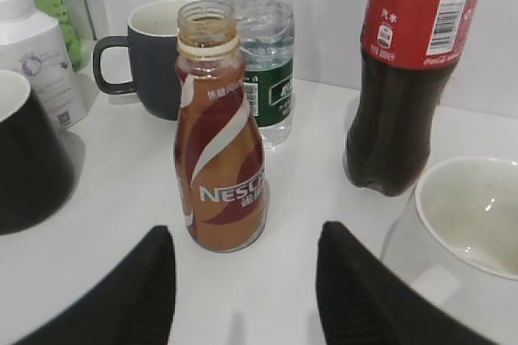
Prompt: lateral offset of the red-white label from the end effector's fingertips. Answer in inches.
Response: 3.9 inches right

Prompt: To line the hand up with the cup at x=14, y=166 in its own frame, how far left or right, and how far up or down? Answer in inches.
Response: 6.1 inches left, then 2.1 inches down

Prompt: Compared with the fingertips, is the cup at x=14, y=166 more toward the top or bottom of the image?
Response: Top

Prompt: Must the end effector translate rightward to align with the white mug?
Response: Yes

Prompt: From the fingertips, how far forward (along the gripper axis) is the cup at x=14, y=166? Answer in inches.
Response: 7.2 inches

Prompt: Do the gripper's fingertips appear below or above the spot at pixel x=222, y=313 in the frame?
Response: Above

